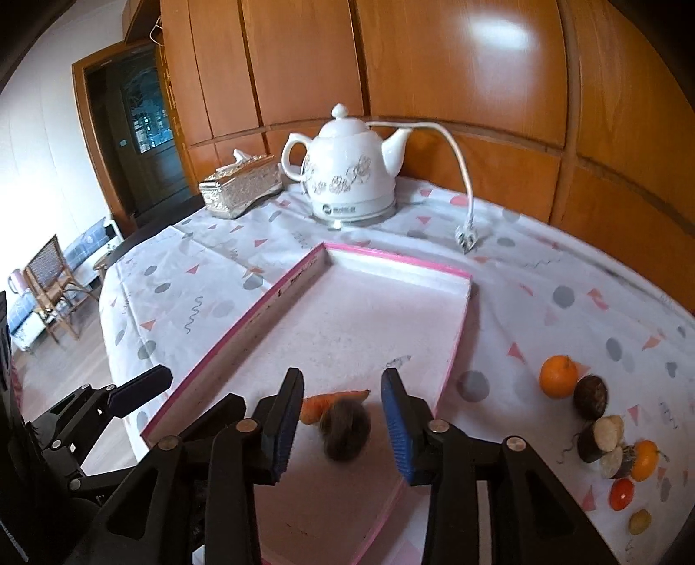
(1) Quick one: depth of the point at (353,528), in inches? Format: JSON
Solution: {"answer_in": 5.0}
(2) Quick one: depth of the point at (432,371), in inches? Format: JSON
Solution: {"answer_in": 8.3}
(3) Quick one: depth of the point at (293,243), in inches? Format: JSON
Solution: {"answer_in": 15.0}
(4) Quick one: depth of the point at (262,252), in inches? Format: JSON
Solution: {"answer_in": 15.4}
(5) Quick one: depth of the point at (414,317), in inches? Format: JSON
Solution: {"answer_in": 10.1}
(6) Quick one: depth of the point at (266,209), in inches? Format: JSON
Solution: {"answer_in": 20.6}
